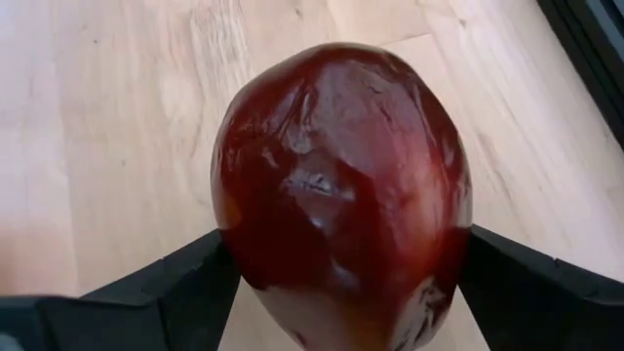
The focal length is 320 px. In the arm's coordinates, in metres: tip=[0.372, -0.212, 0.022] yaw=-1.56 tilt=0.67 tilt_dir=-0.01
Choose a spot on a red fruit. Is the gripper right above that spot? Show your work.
Red fruit: pixel (341, 178)
Where the gripper would land: (343, 230)
Gap right in the picture ≈ -0.005 m
Gap up in the picture ≈ 0.004 m
Picture right, in the arm's axes = (cos(yaw), sin(yaw)) = (cos(-1.56), sin(-1.56)) = (0.011, -1.000)
Picture up, in the arm's axes = (-sin(yaw), cos(yaw)) = (1.000, 0.011)
Move = gap right · picture right + gap up · picture up = -0.005 · (0.011, -1.000) + 0.004 · (1.000, 0.011) = (0.004, 0.005) m
New position = tip + move = (0.372, -0.212) + (0.004, 0.005) = (0.376, -0.207) m
Distance to move = √(0.004² + 0.005²) = 0.006 m
Lined up (within 0.02 m)? 0.006 < 0.02, so yes
